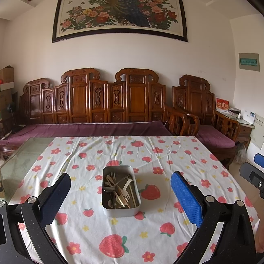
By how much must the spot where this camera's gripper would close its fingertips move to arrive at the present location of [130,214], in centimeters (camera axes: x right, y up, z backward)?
(1.1, -21.8, -20.5)

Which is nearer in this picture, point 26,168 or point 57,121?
point 26,168

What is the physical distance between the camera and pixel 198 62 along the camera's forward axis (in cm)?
138.6

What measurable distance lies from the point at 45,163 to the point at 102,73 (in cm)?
124.3

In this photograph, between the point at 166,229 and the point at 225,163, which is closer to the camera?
the point at 166,229

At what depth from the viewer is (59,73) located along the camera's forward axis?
1.323 meters

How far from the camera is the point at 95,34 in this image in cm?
119.0

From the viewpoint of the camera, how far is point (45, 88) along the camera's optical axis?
1325 mm

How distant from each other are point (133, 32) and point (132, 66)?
483 mm

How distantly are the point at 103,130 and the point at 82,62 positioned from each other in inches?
37.08

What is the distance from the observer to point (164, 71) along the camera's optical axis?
4.713 ft

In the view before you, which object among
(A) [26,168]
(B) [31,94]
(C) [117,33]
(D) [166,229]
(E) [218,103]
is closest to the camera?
(D) [166,229]

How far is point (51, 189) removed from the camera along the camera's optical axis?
7.2 cm

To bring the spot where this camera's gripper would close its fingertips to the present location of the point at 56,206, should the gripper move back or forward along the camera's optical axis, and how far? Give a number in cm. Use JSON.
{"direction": "back", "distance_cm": 5.7}

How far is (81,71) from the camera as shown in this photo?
132.3cm

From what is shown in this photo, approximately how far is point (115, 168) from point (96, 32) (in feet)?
5.245

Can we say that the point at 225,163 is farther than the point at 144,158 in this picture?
Yes

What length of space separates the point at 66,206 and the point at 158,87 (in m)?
1.479

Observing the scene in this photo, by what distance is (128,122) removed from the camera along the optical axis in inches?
57.93

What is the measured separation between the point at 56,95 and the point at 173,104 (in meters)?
1.515

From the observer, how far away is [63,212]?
0.317 meters

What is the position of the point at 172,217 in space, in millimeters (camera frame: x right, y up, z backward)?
(147, -284, -335)

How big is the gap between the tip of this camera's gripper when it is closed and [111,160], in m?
0.513

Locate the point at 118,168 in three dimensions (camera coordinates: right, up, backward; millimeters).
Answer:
(-58, -156, -510)

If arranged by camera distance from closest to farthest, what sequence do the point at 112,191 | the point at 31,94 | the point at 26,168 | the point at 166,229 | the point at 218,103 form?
the point at 166,229, the point at 112,191, the point at 26,168, the point at 31,94, the point at 218,103

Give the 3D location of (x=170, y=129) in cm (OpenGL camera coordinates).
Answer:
(41.2, 2.7, -127.2)

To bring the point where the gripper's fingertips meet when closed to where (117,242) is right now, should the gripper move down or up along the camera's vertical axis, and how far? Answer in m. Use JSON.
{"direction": "down", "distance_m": 0.274}
